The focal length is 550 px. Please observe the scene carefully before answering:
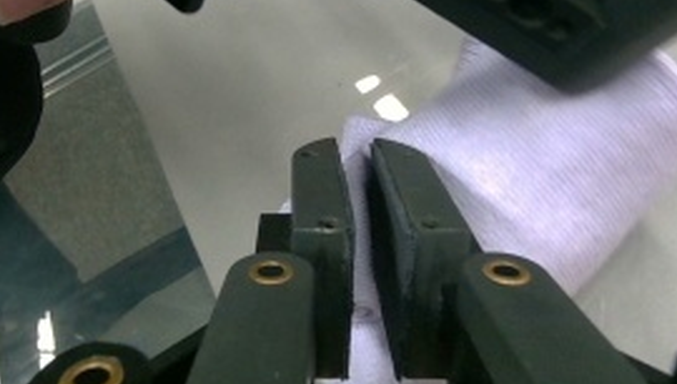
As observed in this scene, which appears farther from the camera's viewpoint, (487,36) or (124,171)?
(124,171)

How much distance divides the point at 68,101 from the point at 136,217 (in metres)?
0.059

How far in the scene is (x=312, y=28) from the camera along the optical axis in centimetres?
17.7

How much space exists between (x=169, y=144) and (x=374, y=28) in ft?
0.244

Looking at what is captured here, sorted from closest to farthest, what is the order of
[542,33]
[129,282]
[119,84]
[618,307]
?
1. [542,33]
2. [618,307]
3. [129,282]
4. [119,84]

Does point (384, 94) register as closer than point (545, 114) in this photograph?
No

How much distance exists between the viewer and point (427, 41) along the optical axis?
165 millimetres

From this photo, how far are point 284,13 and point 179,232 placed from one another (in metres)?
0.084

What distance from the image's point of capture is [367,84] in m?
0.162

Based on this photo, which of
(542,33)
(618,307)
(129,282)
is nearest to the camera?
(542,33)

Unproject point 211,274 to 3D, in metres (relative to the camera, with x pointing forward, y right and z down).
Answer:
(0.141, -0.033, 0.021)

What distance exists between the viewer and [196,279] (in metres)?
0.142

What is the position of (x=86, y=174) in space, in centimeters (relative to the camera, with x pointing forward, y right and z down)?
(16.5, -7.9, -0.5)

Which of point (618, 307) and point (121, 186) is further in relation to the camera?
point (121, 186)

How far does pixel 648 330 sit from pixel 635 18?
0.234 ft

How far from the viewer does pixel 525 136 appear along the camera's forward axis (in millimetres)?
85

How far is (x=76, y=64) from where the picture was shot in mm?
191

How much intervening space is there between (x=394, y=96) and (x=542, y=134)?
3.05 inches

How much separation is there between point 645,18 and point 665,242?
0.069 meters

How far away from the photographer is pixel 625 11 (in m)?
0.074

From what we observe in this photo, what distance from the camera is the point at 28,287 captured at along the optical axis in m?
0.150

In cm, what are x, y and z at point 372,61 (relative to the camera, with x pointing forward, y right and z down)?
(16.6, 1.0, -4.0)

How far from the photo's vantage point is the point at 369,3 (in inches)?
6.98
